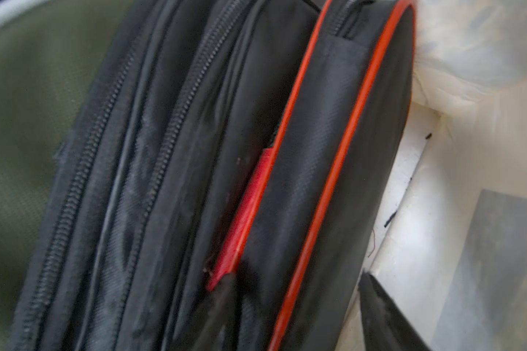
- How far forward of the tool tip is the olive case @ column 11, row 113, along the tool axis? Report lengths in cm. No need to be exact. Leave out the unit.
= 2
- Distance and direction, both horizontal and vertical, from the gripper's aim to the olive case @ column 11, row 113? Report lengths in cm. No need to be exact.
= left: 10, up: 6
